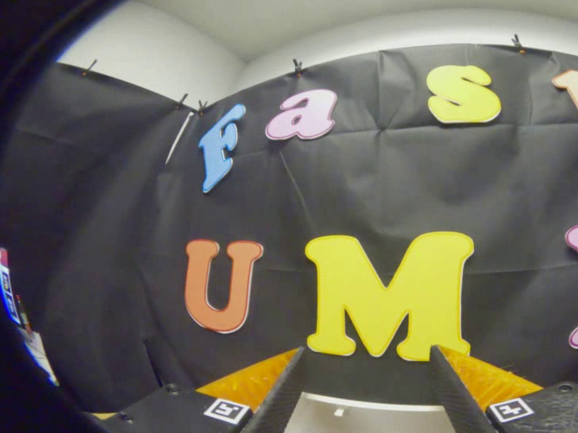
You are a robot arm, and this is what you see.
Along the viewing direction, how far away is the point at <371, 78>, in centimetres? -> 64.5 centimetres
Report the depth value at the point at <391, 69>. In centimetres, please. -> 61.4 centimetres
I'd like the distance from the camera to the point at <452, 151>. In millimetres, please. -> 458 millimetres
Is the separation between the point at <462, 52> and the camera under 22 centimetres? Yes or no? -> no
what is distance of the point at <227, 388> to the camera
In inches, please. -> 3.6 inches
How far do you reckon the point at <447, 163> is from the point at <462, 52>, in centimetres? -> 49.6 centimetres
